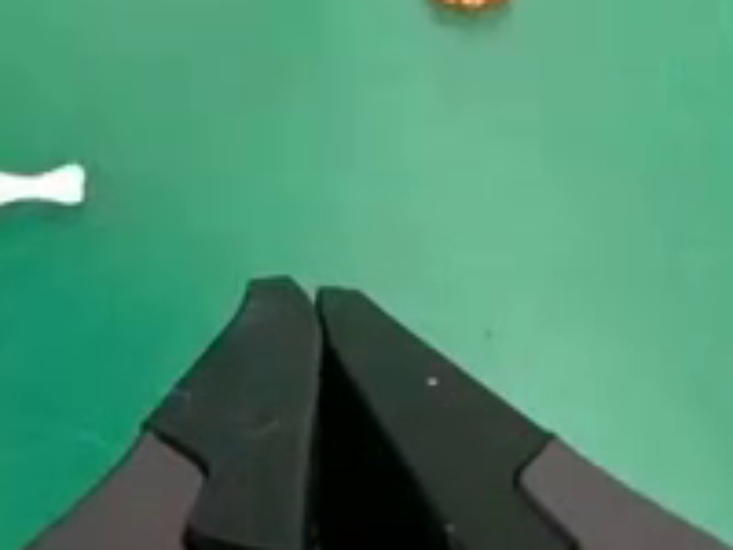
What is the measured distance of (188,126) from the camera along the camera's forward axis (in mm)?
279

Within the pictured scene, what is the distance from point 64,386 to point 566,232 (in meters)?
0.11

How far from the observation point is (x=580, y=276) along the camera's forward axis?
264 mm

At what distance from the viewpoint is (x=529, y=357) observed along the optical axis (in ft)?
0.83

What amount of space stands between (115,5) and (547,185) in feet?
0.39

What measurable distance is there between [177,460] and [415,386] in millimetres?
20

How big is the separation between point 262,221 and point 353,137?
31 mm

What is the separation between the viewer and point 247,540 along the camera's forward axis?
0.208ft

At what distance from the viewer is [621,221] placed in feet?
0.89

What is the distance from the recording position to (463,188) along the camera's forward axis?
0.898 ft

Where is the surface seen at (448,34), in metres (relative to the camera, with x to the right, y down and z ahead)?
(0.020, -0.060, 0.295)

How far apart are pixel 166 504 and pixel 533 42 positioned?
0.800 feet

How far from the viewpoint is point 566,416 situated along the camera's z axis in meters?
0.25

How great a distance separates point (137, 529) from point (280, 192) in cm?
21.0

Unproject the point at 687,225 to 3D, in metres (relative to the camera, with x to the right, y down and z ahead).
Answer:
(0.069, -0.012, 0.271)

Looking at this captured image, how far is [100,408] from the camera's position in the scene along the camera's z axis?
0.24 m

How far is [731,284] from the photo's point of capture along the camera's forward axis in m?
0.26

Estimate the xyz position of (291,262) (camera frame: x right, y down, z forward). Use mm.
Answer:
(-17, -3, 262)
